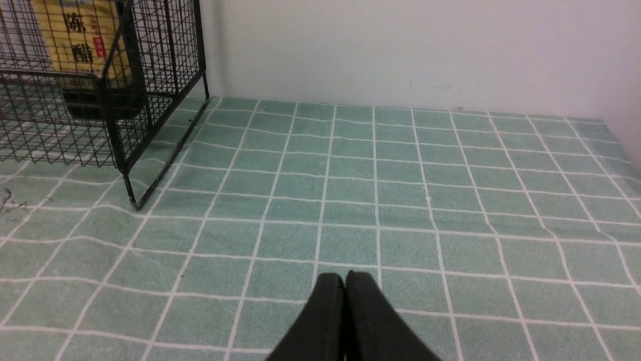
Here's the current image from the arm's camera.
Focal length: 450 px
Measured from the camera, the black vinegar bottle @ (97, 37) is 39.1 cm away.
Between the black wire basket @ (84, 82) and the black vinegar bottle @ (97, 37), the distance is 4.3 cm.
